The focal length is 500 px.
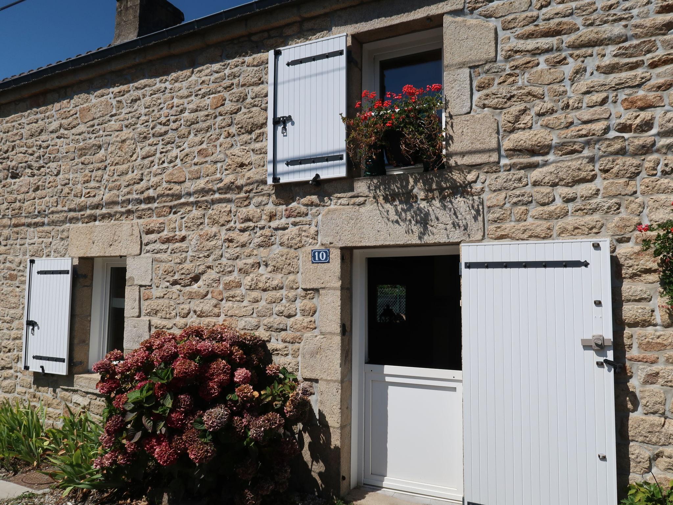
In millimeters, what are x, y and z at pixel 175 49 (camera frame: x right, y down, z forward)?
(-1613, -2027, 5008)

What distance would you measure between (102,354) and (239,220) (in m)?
2.49

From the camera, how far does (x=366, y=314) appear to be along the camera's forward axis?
166 inches

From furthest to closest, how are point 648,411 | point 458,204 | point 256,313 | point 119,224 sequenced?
point 119,224 → point 256,313 → point 458,204 → point 648,411

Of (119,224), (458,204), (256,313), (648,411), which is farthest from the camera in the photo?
(119,224)

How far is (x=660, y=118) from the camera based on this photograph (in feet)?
10.4

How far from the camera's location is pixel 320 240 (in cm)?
412

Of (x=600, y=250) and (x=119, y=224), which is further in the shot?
(x=119, y=224)

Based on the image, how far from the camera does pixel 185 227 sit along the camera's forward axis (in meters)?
4.80

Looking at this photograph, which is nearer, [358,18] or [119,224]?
[358,18]

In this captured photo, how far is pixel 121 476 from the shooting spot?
380 cm

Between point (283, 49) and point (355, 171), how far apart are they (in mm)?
1321

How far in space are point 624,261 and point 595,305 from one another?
0.35 meters

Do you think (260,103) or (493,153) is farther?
(260,103)

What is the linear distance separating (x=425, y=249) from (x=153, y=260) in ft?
8.87

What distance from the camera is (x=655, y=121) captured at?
3.19 meters

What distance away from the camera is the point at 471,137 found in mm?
3645

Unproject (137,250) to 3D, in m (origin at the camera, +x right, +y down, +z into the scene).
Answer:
(-2.01, -0.02, 5.05)

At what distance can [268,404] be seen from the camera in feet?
12.2

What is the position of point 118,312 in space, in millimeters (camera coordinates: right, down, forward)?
(-2463, 678, 5660)

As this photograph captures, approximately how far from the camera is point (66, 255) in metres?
5.61

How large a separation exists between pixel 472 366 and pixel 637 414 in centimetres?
101

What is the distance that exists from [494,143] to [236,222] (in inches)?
91.2
